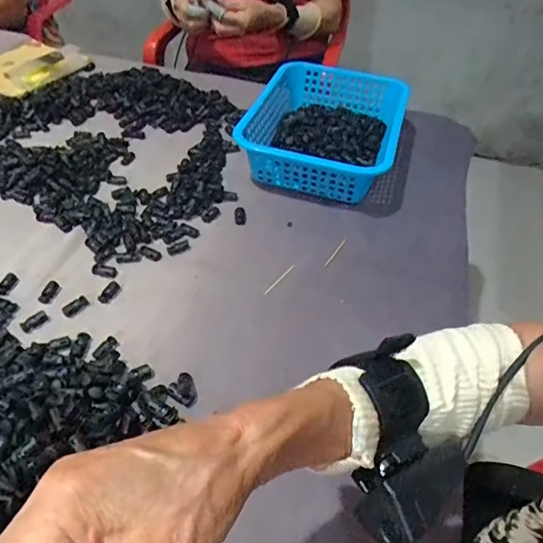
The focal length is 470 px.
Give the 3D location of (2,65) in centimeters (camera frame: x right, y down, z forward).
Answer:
(-51.8, -39.6, 90.4)

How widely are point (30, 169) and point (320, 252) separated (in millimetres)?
435

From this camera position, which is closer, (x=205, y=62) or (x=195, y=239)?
(x=195, y=239)

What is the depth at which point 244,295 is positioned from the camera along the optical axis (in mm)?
561

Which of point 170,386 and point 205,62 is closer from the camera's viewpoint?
point 170,386

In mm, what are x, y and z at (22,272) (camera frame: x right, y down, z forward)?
(-291, 1, 550)

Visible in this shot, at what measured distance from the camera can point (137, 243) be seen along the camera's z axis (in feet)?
1.948

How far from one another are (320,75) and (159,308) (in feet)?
1.716

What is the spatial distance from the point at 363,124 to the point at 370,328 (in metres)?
0.350

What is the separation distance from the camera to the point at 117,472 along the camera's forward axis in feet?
0.570

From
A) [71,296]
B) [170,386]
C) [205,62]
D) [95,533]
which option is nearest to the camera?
[95,533]

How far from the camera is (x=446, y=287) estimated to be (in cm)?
60.5

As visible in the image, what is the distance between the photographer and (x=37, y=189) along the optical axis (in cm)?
65.8

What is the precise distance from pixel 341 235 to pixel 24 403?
41.5cm

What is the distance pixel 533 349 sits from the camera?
0.958 feet

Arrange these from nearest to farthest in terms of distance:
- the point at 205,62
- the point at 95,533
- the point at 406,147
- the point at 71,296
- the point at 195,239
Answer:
the point at 95,533 < the point at 71,296 < the point at 195,239 < the point at 406,147 < the point at 205,62

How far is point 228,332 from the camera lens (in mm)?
522

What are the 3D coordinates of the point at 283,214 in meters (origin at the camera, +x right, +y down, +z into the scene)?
(0.017, -0.081, 0.659)

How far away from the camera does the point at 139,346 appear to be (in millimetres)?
494

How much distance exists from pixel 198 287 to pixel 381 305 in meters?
0.223

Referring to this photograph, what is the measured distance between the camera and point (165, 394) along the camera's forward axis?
0.452 meters

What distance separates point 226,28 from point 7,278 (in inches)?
25.33

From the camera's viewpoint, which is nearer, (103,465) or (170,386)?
(103,465)
